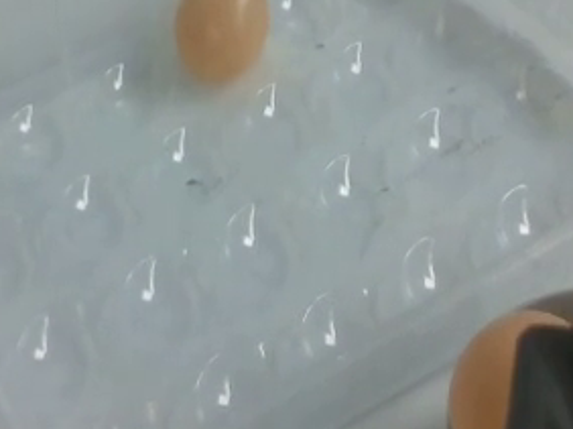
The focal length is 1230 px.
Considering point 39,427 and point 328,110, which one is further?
point 328,110

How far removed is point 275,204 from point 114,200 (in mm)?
68

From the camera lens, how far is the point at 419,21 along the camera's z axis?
59.0 cm

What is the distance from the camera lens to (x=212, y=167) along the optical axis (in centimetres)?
53.0

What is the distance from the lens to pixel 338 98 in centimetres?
55.7

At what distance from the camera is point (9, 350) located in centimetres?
47.1

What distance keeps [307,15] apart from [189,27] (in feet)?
0.265

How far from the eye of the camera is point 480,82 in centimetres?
56.3

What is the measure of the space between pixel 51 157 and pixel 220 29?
0.093 metres

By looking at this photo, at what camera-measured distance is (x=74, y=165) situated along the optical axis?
1.745 ft

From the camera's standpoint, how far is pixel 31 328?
18.77 inches

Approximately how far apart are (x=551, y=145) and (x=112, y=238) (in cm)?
18.9

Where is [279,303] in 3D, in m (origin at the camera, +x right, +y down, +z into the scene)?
(-0.003, 0.035, 0.484)

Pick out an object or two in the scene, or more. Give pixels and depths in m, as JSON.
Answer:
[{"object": "egg box", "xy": [307, 244], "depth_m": 0.502}]

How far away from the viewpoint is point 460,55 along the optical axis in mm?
574

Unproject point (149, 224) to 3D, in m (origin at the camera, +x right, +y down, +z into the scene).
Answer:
(-0.056, 0.004, 0.509)
